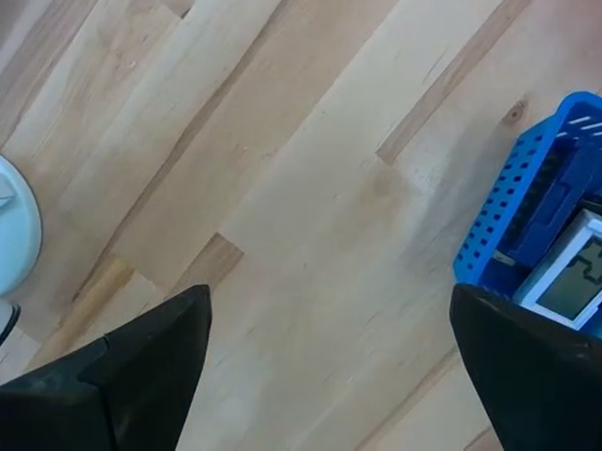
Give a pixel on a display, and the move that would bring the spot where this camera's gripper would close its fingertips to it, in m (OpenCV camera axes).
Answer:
(588, 266), offset (0.140, 0.001, 0.099)

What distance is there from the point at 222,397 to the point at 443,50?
0.840ft

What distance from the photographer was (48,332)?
265mm

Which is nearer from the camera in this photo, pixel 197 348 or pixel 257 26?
pixel 197 348

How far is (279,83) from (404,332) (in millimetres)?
172

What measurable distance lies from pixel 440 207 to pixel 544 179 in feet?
0.20

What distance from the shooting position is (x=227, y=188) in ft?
0.81

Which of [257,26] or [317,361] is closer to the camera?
[257,26]

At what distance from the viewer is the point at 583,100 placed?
176 millimetres

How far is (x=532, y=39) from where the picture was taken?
0.23 m

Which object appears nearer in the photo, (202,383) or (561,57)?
(561,57)

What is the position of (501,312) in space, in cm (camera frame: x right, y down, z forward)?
(4.2, 1.9, 8.6)

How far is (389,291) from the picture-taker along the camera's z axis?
25.5 cm

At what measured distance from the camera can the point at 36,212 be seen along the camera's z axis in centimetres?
24.7

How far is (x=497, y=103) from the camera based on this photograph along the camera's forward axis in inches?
9.21

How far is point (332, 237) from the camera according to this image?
0.25 meters

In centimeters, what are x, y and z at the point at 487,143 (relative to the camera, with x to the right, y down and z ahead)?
(10.9, -4.8, 23.8)

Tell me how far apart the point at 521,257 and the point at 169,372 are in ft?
0.58
